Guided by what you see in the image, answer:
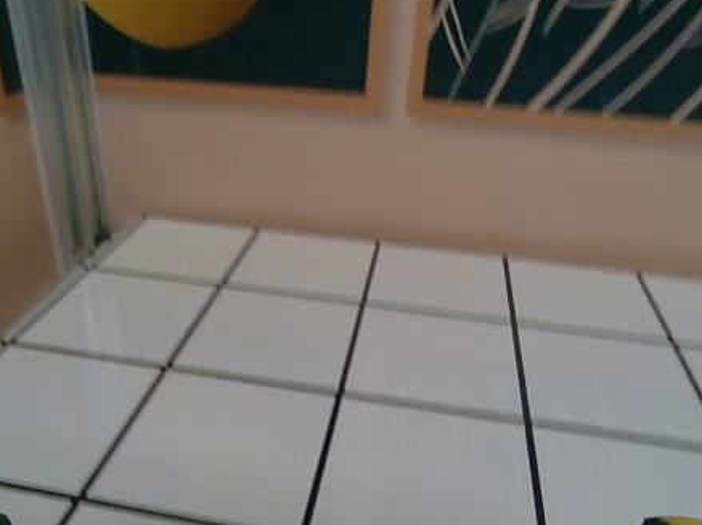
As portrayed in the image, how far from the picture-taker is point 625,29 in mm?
441

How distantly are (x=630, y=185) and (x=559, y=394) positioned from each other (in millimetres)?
205

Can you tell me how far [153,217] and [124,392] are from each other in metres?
0.24

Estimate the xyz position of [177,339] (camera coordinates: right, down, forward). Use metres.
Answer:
(-0.106, 0.047, 0.379)

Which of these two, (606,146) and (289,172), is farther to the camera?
(289,172)

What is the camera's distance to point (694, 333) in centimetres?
42.4

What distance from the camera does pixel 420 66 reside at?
1.532ft

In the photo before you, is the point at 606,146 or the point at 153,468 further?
the point at 606,146

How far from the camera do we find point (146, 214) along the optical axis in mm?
546

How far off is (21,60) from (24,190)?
92mm

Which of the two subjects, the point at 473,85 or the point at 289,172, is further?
the point at 289,172

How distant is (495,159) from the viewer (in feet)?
1.61

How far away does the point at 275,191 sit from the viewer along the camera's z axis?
0.52 metres

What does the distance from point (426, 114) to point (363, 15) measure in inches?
3.24

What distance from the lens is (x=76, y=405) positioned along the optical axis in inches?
12.55

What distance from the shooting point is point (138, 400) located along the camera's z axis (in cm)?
32.6

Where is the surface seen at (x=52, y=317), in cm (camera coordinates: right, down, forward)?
(-19.0, 3.5, 39.2)

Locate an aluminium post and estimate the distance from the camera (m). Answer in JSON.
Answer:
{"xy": [55, 85], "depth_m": 0.467}
